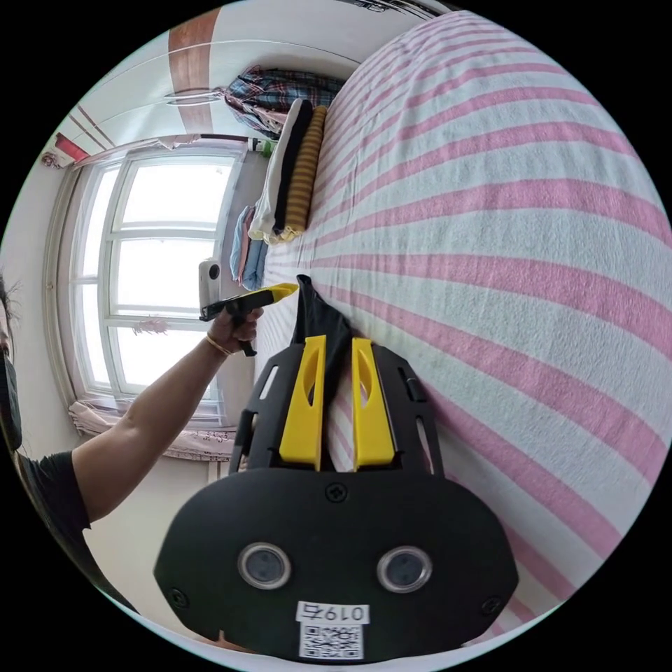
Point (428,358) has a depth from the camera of 122 millimetres.
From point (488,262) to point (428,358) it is 70 millimetres.
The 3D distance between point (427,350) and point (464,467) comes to 79 millimetres.
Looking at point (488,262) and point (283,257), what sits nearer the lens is point (488,262).
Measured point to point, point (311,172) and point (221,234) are 1589 millimetres apart.
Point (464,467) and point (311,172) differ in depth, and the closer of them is point (464,467).
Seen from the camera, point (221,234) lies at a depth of 1451 millimetres.
